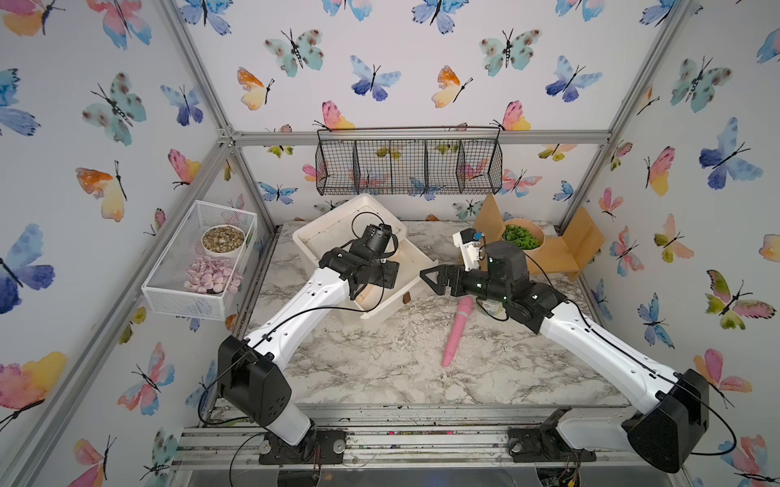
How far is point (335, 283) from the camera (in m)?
0.524
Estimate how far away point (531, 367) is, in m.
0.881
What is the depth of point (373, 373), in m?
0.873
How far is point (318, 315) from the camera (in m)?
0.511
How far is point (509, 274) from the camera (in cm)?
56.3
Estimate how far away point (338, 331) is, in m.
0.950
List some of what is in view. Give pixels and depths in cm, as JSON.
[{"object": "pink toy microphone", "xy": [466, 303], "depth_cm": 96.2}, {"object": "peach pot green plant", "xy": [525, 232], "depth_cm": 94.1}, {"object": "pink flower petals pile", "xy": [219, 277], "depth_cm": 64.5}, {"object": "wooden shelf stand", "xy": [561, 251], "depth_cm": 106.5}, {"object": "white bowl of seeds", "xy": [225, 240], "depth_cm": 73.5}]
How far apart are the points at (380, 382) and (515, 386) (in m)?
0.376
